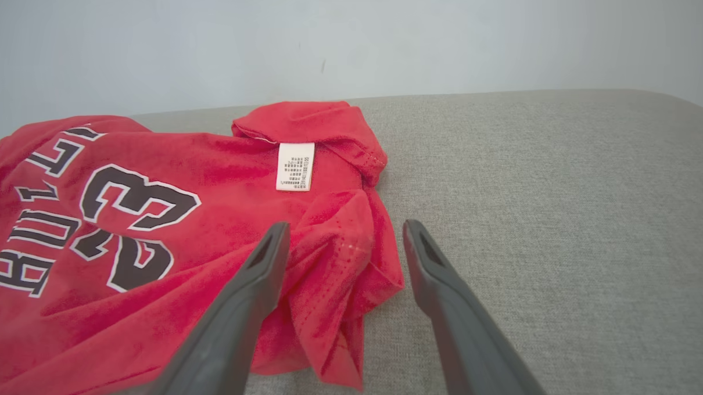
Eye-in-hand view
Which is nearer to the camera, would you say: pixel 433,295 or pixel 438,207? Pixel 433,295.
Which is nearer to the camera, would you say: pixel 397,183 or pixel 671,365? Pixel 671,365.
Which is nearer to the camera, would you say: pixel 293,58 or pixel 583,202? Pixel 583,202.
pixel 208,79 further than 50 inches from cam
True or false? False.
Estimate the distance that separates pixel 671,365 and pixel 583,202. 3.9 inches.
